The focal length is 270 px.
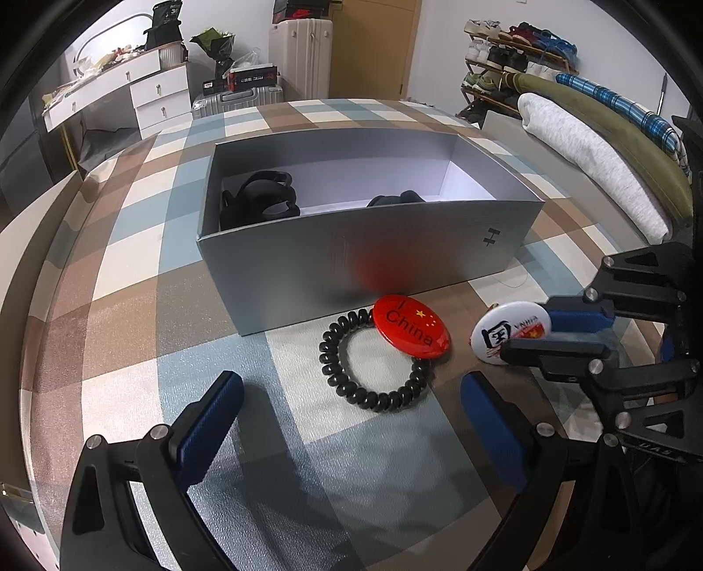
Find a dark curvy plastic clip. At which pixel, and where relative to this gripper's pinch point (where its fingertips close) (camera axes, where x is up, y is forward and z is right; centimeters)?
(259, 197), offset (9.0, 0.2, -4.9)

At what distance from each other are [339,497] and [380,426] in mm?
37

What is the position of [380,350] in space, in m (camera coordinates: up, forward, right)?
(-0.025, 0.132, 0.014)

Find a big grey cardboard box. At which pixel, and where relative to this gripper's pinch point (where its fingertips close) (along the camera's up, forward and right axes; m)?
(368, 246), offset (0.057, -0.020, 0.008)

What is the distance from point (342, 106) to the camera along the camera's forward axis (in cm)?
40.9

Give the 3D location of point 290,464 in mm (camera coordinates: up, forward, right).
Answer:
(-68, 96, -25)

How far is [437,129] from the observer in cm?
37.5

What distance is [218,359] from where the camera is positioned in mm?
119

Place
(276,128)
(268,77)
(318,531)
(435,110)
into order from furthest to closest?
(268,77)
(435,110)
(276,128)
(318,531)

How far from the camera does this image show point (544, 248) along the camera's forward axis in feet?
0.666

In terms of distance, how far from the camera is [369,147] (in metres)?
0.168

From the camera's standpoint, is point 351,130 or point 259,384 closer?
point 259,384

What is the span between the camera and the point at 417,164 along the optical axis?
19.1 centimetres

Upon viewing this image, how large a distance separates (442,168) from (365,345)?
165 mm

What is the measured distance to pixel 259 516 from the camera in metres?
0.079

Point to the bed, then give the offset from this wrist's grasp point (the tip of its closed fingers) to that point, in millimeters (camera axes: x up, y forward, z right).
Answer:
(132,281), offset (48, 10, -150)

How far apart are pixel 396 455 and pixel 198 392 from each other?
0.310 feet

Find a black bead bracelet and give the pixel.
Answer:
(368,364)

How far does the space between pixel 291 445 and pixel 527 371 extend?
0.132 metres

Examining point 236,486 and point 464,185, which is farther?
point 464,185

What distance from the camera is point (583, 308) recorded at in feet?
0.310
